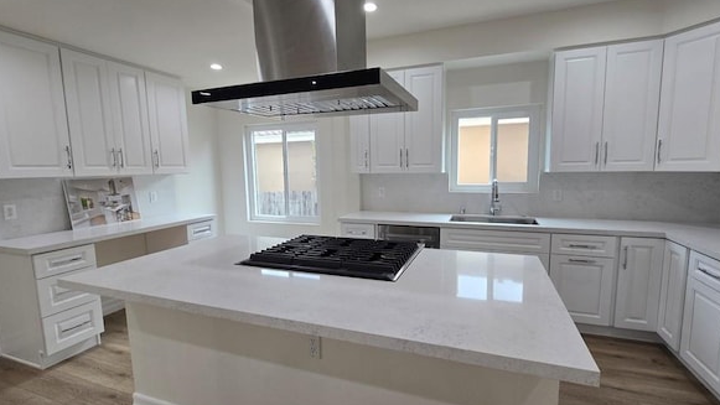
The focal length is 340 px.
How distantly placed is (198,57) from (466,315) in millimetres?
3445

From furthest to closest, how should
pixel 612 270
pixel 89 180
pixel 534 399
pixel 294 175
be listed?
pixel 294 175 → pixel 89 180 → pixel 612 270 → pixel 534 399

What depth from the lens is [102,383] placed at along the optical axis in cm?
232

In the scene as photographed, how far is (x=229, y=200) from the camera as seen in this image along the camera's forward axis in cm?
504

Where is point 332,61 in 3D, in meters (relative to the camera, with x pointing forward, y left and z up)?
(1.58, 0.12, 0.66)

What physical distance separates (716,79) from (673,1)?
67 centimetres

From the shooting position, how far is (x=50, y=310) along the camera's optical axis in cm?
248

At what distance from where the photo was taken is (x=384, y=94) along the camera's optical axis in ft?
4.97

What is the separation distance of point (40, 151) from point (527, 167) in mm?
4184

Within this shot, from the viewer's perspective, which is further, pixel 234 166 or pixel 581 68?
pixel 234 166

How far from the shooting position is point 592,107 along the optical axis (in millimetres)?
2747

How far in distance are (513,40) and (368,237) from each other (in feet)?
7.09

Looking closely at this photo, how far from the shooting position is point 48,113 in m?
2.74

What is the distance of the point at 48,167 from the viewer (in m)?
2.74

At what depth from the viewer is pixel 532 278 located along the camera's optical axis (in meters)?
1.48

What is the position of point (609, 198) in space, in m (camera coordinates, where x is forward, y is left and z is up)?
(3.02, -2.29, 0.03)

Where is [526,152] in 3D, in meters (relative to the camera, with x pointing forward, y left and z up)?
(3.29, -1.65, 0.49)

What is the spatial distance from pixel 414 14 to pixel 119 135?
115 inches

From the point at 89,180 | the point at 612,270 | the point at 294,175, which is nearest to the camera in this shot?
the point at 612,270

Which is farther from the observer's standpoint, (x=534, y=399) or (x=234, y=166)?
(x=234, y=166)

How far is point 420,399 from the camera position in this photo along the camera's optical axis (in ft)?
4.23

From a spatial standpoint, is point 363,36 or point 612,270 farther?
point 612,270

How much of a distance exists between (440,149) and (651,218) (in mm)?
1945
